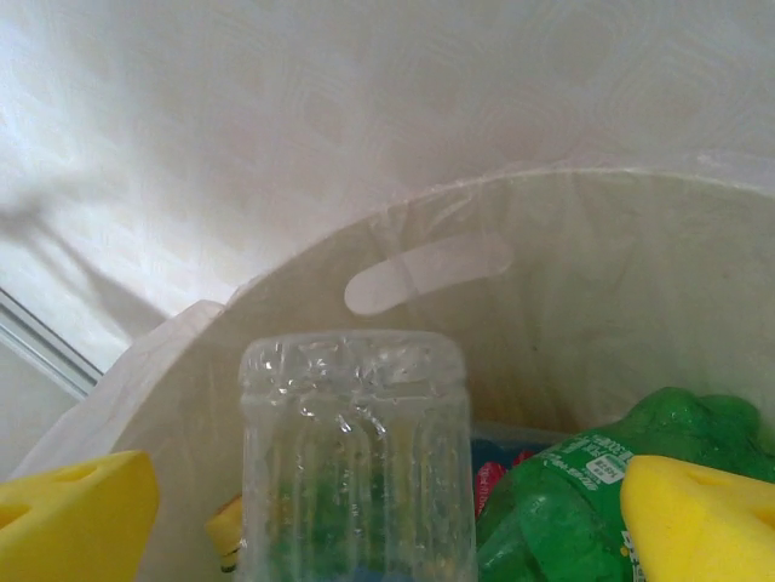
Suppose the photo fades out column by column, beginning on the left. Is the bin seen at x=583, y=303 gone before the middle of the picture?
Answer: no
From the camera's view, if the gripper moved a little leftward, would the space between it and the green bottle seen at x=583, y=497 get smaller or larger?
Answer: larger
